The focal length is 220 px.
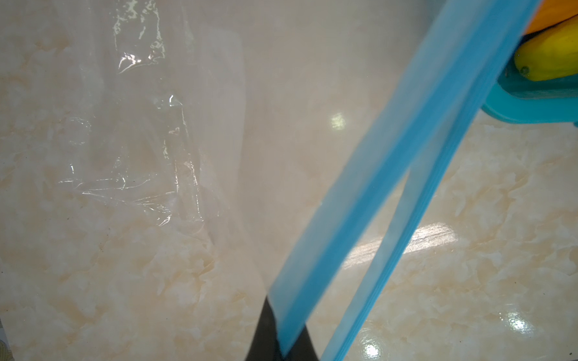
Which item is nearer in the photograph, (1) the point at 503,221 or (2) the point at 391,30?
(2) the point at 391,30

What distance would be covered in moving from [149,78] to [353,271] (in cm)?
29.4

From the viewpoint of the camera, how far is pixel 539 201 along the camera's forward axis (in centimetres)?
23.4

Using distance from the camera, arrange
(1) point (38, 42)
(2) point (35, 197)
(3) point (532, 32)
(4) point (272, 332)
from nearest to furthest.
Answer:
(4) point (272, 332) → (3) point (532, 32) → (1) point (38, 42) → (2) point (35, 197)

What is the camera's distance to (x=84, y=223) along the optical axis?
24.8 centimetres

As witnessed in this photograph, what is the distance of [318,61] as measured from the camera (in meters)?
0.218

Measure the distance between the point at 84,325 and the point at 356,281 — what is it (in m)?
0.333

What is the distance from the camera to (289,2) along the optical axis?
0.693 feet

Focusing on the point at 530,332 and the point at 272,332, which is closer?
the point at 272,332

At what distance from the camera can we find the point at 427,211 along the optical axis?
237mm

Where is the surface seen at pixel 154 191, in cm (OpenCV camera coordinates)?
(-15.2, 1.2, 24.0)

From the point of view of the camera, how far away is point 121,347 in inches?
10.50

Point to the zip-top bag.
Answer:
(370, 186)

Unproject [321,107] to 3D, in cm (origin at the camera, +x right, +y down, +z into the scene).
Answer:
(3.3, -7.2, 22.4)

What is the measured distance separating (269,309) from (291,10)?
0.242 metres

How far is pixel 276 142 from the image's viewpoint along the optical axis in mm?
230

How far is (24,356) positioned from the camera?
272 millimetres
